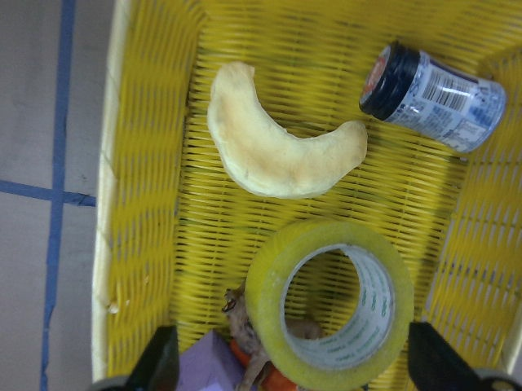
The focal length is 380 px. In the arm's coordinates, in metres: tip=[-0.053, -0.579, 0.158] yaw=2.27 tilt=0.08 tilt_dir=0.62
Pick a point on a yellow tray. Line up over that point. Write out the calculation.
Yellow tray: pixel (180, 235)
Where the gripper would land: (283, 265)
Offset right in the picture ≈ -0.080 m
Offset up in the picture ≈ 0.002 m
Picture right, in the arm's axes = (cos(yaw), sin(yaw)) = (cos(2.27), sin(2.27)) = (-0.644, 0.765)
Picture up, in the arm's axes = (-sin(yaw), cos(yaw)) = (-0.765, -0.644)
Move = offset right · picture right + offset up · picture up = -0.080 · (-0.644, 0.765) + 0.002 · (-0.765, -0.644) = (0.050, -0.062) m
Target = tip + move = (-0.053, -0.579) + (0.050, -0.062) = (-0.003, -0.641) m
Length of the move = √(0.050² + (-0.062)²) = 0.080 m
Lined up before moving (within 0.02 m)? 0.080 ≥ 0.02, so no
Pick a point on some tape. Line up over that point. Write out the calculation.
Tape: pixel (339, 362)
Where the gripper would land: (283, 265)
Offset right in the picture ≈ 0.036 m
Offset up in the picture ≈ -0.069 m
Picture right, in the arm's axes = (cos(yaw), sin(yaw)) = (cos(2.27), sin(2.27)) = (-0.644, 0.765)
Picture up, in the arm's axes = (-sin(yaw), cos(yaw)) = (-0.765, -0.644)
Move = offset right · picture right + offset up · picture up = 0.036 · (-0.644, 0.765) + (-0.069) · (-0.765, -0.644) = (0.030, 0.072) m
Target = tip + move = (-0.053, -0.579) + (0.030, 0.072) = (-0.023, -0.507) m
Length of the move = √(0.030² + 0.072²) = 0.078 m
Lined up before moving (within 0.02 m)? 0.078 ≥ 0.02, so no
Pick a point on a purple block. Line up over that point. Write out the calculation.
Purple block: pixel (209, 366)
Where the gripper would land: (283, 265)
Offset right in the picture ≈ -0.054 m
Offset up in the picture ≈ -0.085 m
Picture right, in the arm's axes = (cos(yaw), sin(yaw)) = (cos(2.27), sin(2.27)) = (-0.644, 0.765)
Picture up, in the arm's axes = (-sin(yaw), cos(yaw)) = (-0.765, -0.644)
Move = offset right · picture right + offset up · picture up = -0.054 · (-0.644, 0.765) + (-0.085) · (-0.765, -0.644) = (0.100, 0.013) m
Target = tip + move = (-0.053, -0.579) + (0.100, 0.013) = (0.047, -0.566) m
Length of the move = √(0.100² + 0.013²) = 0.101 m
Lined up before moving (within 0.02 m)? 0.101 ≥ 0.02, so no
